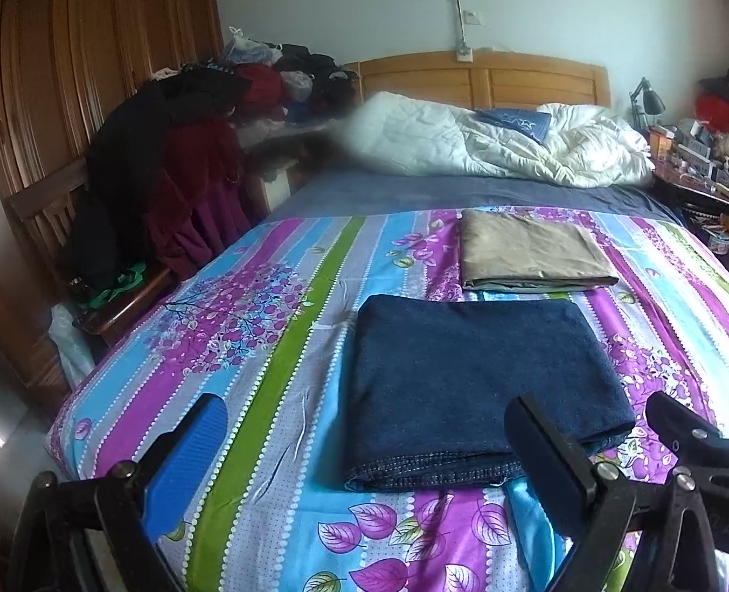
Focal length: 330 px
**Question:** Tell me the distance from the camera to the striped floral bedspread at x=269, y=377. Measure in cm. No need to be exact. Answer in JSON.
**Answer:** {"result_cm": 44}

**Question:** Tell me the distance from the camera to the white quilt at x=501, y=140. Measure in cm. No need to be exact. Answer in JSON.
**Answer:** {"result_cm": 111}

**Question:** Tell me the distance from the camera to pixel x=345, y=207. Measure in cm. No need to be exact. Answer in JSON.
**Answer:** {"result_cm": 101}

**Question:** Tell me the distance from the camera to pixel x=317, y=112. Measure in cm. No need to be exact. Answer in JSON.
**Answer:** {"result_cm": 151}

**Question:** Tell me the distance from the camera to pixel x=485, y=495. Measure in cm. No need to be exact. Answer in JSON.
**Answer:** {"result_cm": 26}

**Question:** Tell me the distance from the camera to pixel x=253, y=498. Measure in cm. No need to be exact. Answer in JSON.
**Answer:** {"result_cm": 29}

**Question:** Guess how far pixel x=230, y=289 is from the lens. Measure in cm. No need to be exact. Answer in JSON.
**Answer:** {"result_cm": 67}

